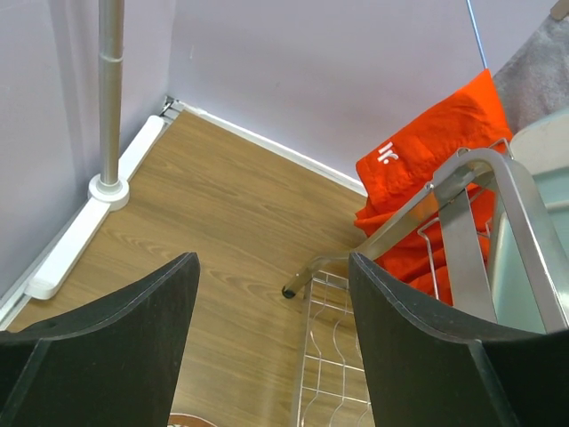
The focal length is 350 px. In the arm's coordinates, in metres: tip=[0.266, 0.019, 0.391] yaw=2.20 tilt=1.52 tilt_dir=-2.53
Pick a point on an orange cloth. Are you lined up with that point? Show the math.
Orange cloth: pixel (468, 119)
Going straight down, the gripper lands at: (173, 402)
Offset right in the picture ≈ 0.269 m
Offset up in the picture ≈ 0.281 m
Picture right, in the arm's axes = (cos(yaw), sin(yaw)) = (cos(2.20), sin(2.20)) = (-0.589, 0.808)
Picture up, in the arm's axes = (-sin(yaw), cos(yaw)) = (-0.808, -0.589)
Move = offset right × picture right + offset up × picture up = 0.269 × (-0.589, 0.808) + 0.281 × (-0.808, -0.589) = (-0.385, 0.052) m
Target = tip + move = (0.266, 0.019) + (-0.385, 0.052) = (-0.119, 0.071) m
Length of the move = √((-0.385)² + 0.052²) = 0.388 m
Lined up (within 0.02 m)? 0.388 ≥ 0.02, so no
